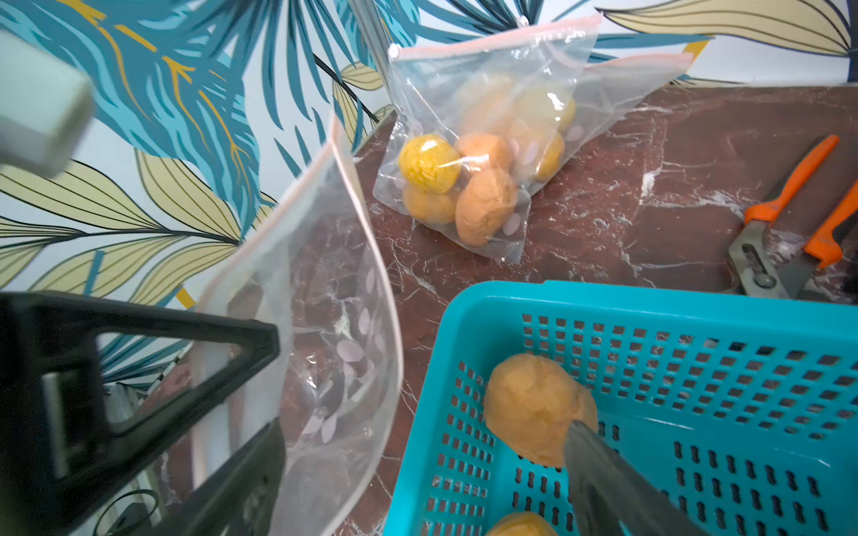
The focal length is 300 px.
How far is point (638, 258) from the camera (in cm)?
28.8
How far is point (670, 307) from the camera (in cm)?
16.4
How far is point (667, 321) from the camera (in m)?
0.165
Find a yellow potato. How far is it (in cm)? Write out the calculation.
Pixel: (430, 166)
Opposite edges: (408, 142), (452, 186)
Span in the image = √((452 − 408)² + (186 − 142)²) = 62 px
Actual span ≈ 6.9 cm
Depth = focal length × actual span / span in the image = 300 × 6.9 / 62 = 33.4 cm
